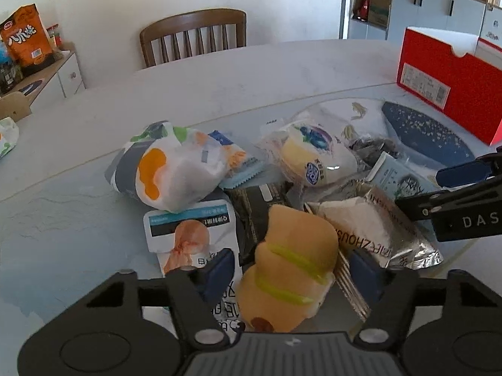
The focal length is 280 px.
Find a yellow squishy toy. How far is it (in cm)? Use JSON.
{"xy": [295, 267], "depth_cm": 13.2}
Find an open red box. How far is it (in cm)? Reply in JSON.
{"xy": [471, 87], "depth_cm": 32.0}
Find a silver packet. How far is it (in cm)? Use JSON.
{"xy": [377, 233], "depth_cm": 16.8}
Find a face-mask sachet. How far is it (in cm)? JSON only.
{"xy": [190, 233], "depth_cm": 19.9}
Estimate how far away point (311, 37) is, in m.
1.301
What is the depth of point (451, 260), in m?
0.200
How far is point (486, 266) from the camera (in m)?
0.194
